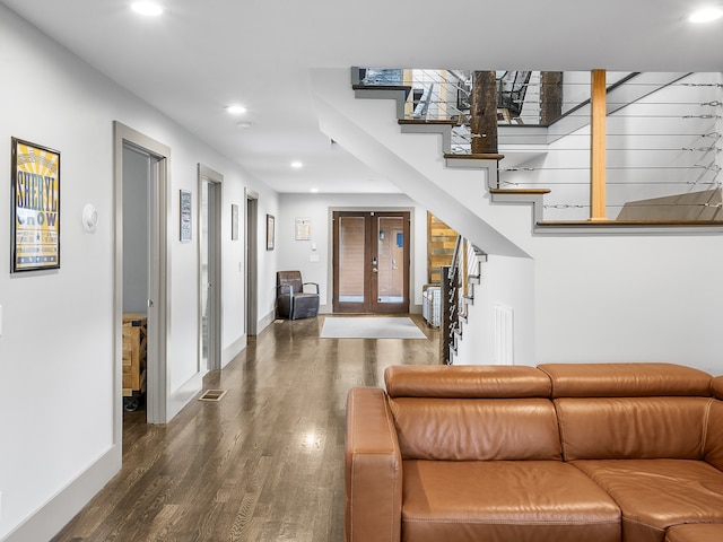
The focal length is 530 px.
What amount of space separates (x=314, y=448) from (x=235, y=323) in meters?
3.30

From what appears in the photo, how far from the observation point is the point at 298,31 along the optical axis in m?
2.51

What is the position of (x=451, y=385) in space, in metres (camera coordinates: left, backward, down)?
(-0.44, -2.61, 0.56)

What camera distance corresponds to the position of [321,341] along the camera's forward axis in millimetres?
7586

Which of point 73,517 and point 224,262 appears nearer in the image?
point 73,517

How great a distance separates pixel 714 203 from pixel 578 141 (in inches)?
83.8

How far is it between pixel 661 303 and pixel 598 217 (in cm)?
62

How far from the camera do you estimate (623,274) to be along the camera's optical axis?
3.15 m

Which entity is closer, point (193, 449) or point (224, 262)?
point (193, 449)

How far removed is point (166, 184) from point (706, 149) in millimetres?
3706

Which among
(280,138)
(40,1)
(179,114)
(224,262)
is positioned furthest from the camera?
(224,262)

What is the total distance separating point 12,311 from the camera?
88.4 inches

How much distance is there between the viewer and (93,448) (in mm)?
2977

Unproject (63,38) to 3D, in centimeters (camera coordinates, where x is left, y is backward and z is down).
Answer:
(143, -256, -112)

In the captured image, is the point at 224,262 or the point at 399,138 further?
the point at 224,262

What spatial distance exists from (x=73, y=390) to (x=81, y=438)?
0.29m

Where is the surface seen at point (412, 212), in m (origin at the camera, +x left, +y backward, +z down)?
(-1.02, -10.55, -1.15)

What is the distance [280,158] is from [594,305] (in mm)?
4069

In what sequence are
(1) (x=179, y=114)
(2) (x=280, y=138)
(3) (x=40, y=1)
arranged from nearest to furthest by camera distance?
(3) (x=40, y=1) → (1) (x=179, y=114) → (2) (x=280, y=138)

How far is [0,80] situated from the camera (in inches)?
86.0

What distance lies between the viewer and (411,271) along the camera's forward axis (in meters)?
10.6

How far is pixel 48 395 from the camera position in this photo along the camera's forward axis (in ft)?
8.27

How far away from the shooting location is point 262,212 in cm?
855
